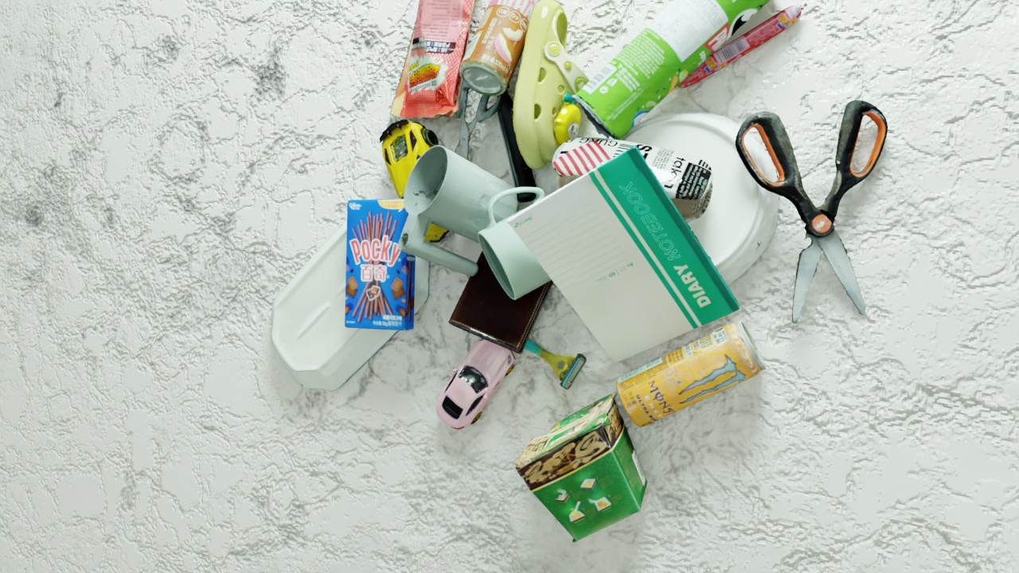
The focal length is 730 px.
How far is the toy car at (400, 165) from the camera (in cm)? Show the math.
Edges: (404, 119), (430, 241)
True size: about 15.3 cm
Size in pixels = sqrt((430 - 404)^2 + (241 - 119)^2) = 125 px
Depth = focal length * true size / size in pixels = 730 * 15.3 / 125 = 89.4 cm
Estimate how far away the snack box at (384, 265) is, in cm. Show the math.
Edges: (382, 199), (379, 329)
True size: about 15.6 cm
Size in pixels = sqrt((382 - 379)^2 + (329 - 199)^2) = 130 px
Depth = focal length * true size / size in pixels = 730 * 15.6 / 130 = 87.6 cm
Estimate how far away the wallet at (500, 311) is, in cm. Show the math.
Edges: (463, 288), (536, 320)
True size: about 9.1 cm
Size in pixels = sqrt((536 - 463)^2 + (320 - 288)^2) = 80 px
Depth = focal length * true size / size in pixels = 730 * 9.1 / 80 = 83.0 cm
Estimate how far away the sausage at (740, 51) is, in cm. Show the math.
Edges: (678, 85), (802, 9)
True size: about 15.4 cm
Size in pixels = sqrt((802 - 678)^2 + (85 - 9)^2) = 145 px
Depth = focal length * true size / size in pixels = 730 * 15.4 / 145 = 77.5 cm
